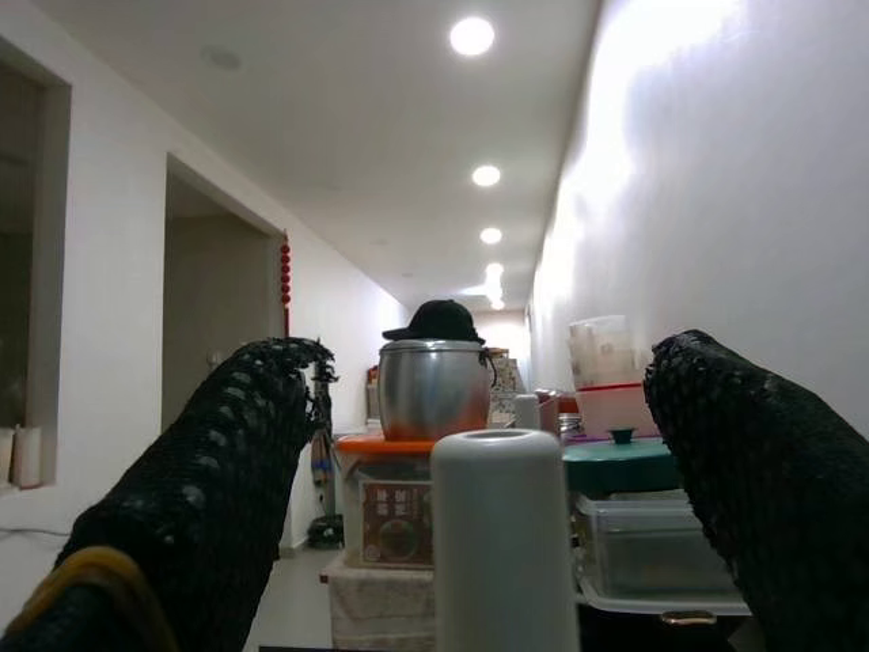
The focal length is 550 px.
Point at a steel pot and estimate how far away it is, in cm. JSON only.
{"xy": [432, 381], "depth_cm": 130.1}
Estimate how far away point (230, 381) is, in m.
0.080
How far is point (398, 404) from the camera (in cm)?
133.0
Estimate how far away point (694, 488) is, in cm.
8.3
